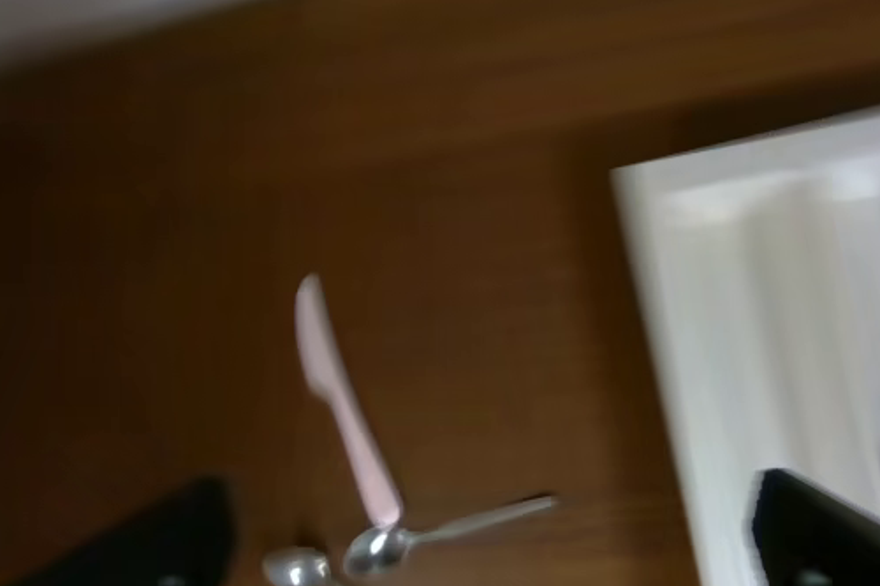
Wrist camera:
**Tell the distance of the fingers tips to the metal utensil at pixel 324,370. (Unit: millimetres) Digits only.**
318

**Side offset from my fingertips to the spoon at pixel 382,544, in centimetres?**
left by 7.5

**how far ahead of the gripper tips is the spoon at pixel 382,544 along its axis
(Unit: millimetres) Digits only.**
195

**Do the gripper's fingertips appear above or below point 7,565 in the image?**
above

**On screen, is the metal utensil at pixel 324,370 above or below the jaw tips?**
above

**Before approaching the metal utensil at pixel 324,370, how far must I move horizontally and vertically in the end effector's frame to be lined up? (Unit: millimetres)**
left by 118; down by 143

